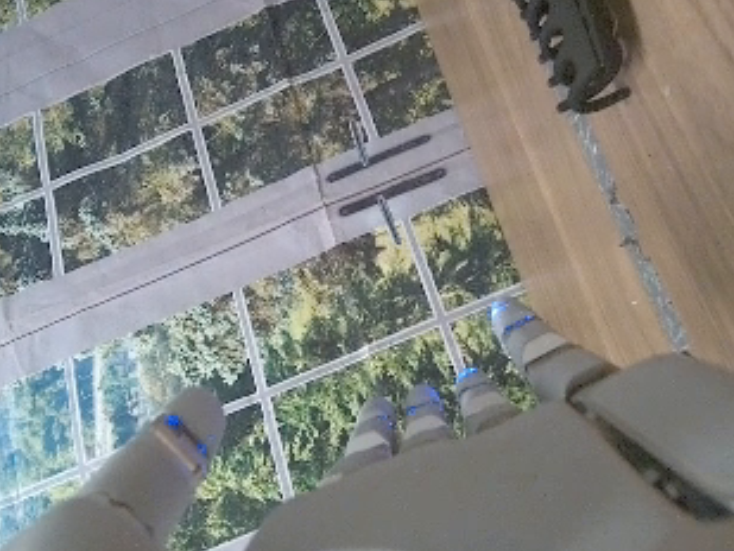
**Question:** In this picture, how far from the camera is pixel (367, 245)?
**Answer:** 57.7 cm

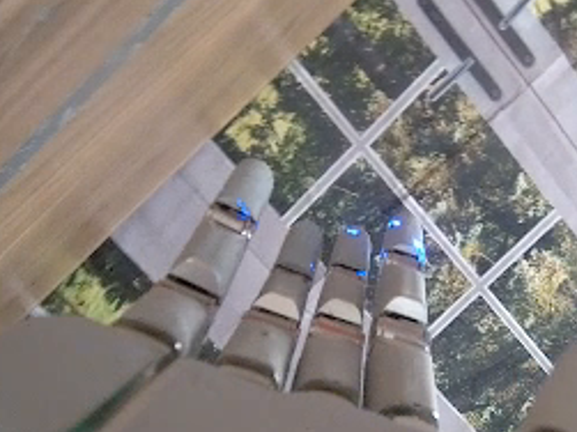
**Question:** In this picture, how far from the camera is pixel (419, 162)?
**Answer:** 53.9 cm

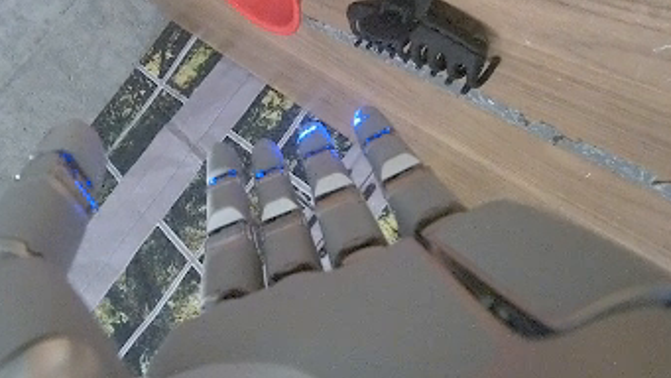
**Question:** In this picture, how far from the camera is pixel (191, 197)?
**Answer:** 75.3 cm

